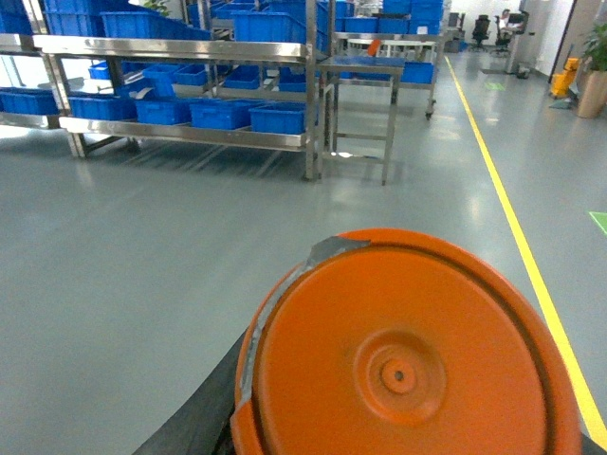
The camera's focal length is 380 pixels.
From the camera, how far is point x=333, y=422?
77 millimeters
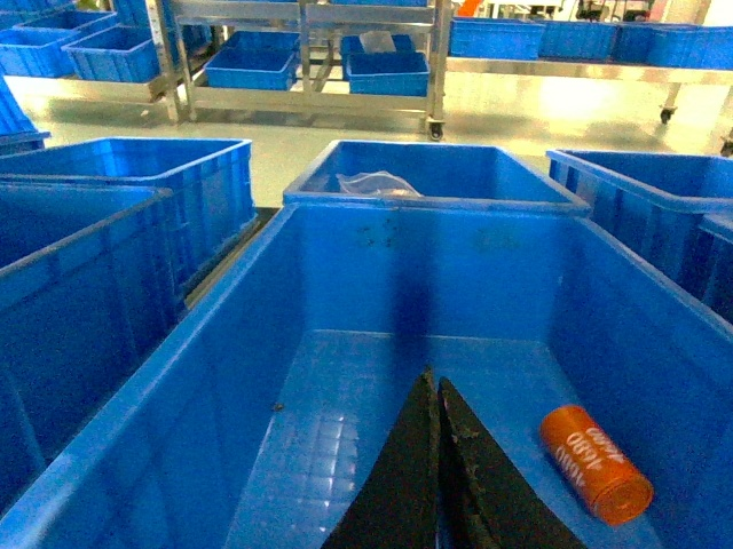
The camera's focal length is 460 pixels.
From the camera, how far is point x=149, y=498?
201 millimeters
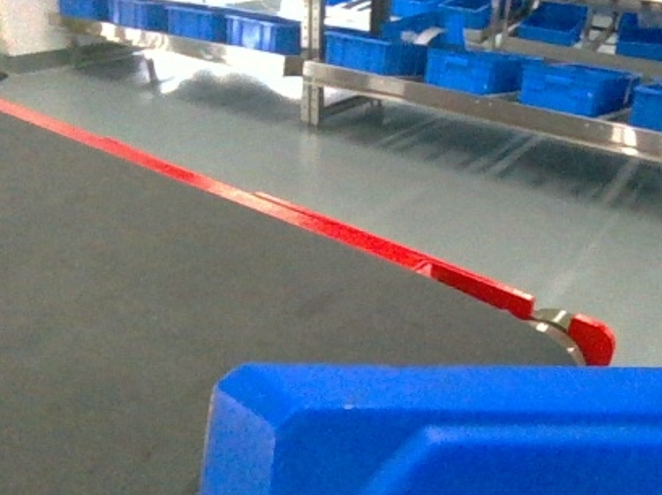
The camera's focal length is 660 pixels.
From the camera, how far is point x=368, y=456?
70 millimeters
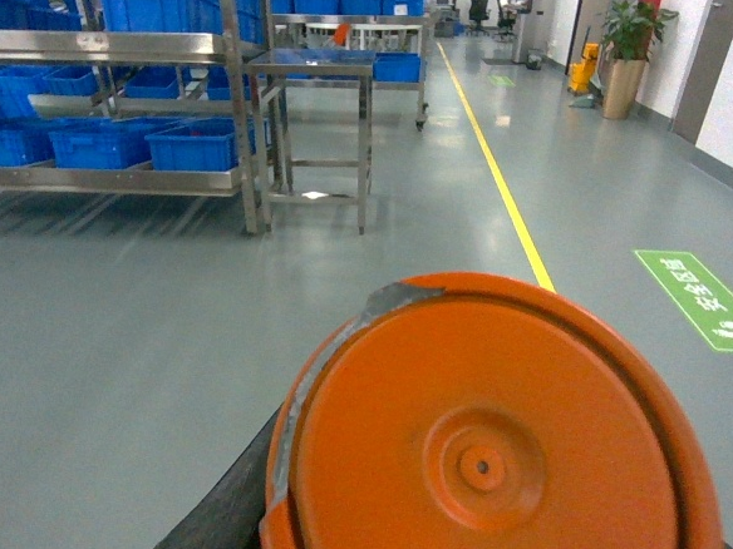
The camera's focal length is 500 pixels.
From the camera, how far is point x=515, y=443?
76 millimeters
